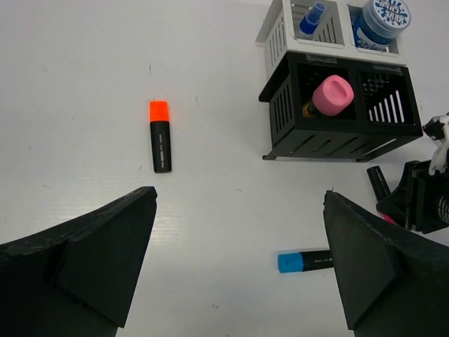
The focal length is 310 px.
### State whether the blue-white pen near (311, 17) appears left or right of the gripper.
Right

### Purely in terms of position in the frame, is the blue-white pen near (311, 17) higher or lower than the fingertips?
Higher

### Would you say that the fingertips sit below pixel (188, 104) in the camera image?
Yes

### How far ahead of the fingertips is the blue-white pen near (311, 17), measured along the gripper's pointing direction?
32.2 cm

